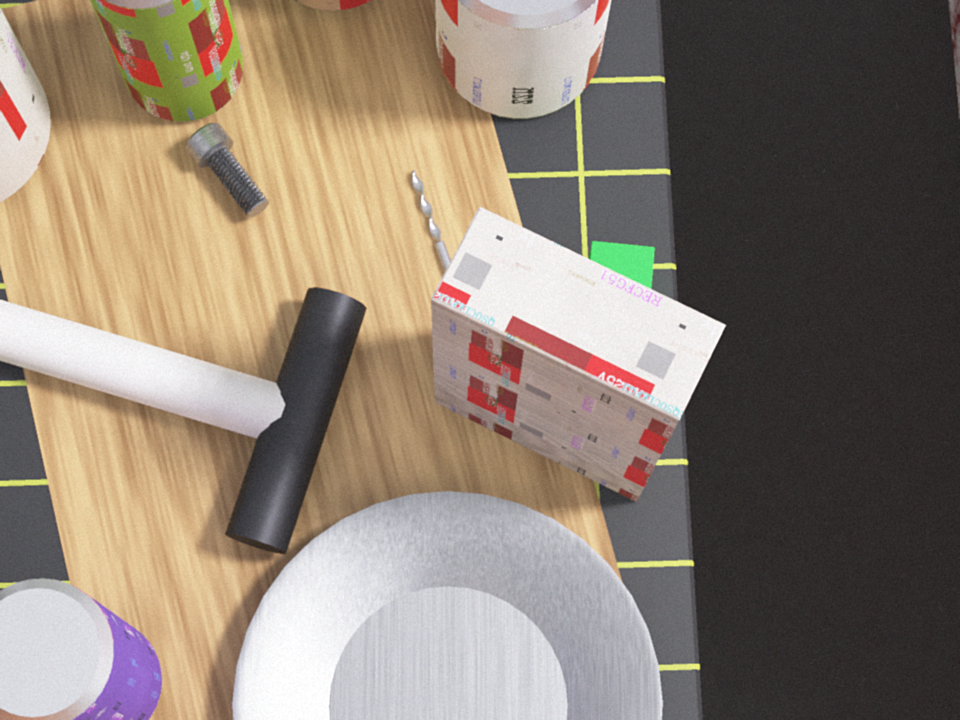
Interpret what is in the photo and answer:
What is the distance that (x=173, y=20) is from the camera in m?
0.80

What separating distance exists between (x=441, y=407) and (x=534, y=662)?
0.380 feet

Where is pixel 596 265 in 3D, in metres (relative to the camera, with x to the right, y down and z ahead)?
(0.041, -0.033, 0.723)

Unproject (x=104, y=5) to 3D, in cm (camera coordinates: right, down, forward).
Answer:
(-14.5, -13.7, 79.5)

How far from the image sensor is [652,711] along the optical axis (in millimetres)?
839

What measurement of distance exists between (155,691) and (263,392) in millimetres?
130

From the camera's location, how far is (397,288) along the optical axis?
897 mm

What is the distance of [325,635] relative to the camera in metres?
0.85

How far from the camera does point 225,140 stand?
2.936 ft

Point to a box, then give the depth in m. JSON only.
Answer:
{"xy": [564, 353], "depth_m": 0.716}

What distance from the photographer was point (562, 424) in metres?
0.81

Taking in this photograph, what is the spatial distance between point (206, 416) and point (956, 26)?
1099 mm

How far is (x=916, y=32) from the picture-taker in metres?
1.79

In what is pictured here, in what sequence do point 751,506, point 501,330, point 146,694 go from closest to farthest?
point 501,330
point 146,694
point 751,506

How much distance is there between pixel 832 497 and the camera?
169.8 cm

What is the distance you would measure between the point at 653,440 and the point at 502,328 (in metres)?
0.08

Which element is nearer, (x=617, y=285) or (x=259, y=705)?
(x=617, y=285)
